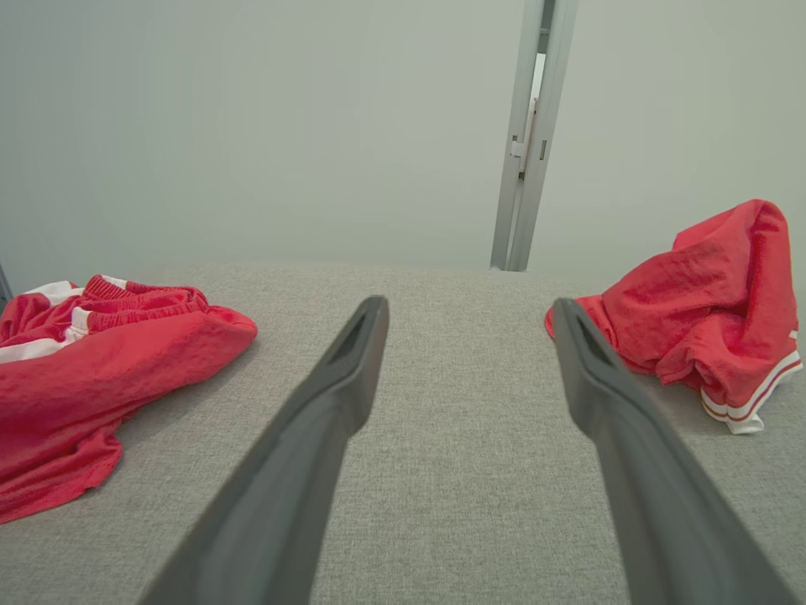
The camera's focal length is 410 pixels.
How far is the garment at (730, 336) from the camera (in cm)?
29.5
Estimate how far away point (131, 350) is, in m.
0.240
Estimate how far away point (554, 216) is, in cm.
81.5
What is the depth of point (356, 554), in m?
0.203
